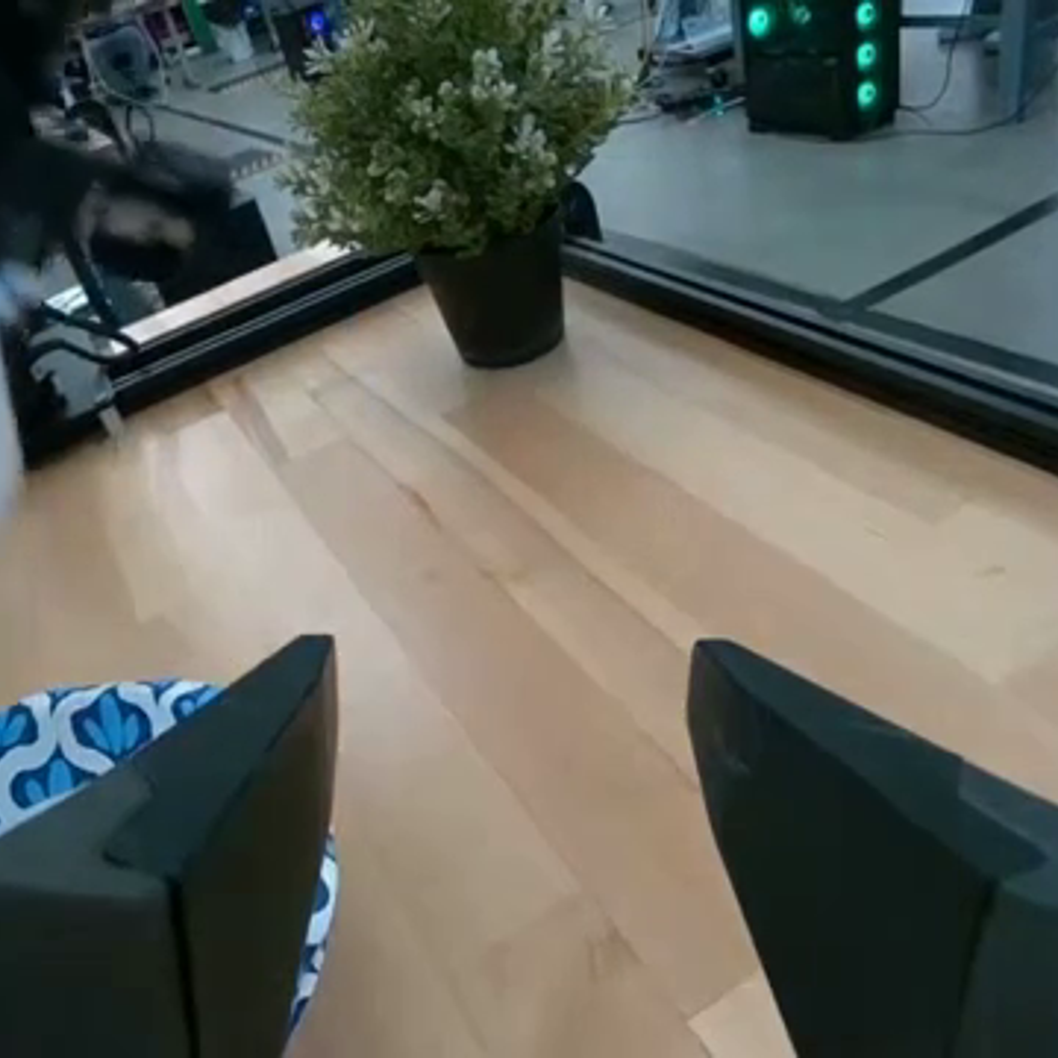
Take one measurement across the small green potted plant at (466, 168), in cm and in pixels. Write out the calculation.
Actual size: about 13.6 cm
Opposite edges: (297, 122), (561, 195)
Apparent size = sqrt((561 - 297)^2 + (195 - 122)^2) = 274 px
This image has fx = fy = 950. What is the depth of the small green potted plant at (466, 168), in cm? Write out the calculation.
Distance from the camera = focal length * actual size / apparent size = 950 * 13.6 / 274 = 47.2 cm
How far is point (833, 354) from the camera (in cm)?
44.4
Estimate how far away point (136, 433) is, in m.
0.631
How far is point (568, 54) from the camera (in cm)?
45.9
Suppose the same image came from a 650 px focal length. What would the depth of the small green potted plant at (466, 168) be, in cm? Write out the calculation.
Distance from the camera = focal length * actual size / apparent size = 650 * 13.6 / 274 = 32.3 cm
